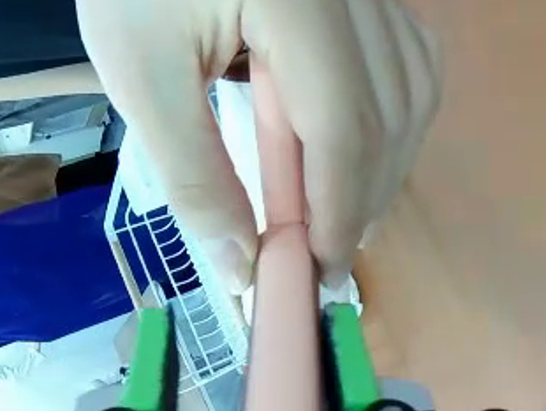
How far is point (448, 364) from where the picture was taken? 59.3 centimetres
Which is the far one, point (48, 334) or point (432, 203)? point (48, 334)
what is distance of point (154, 96) to the camera 21.0 centimetres
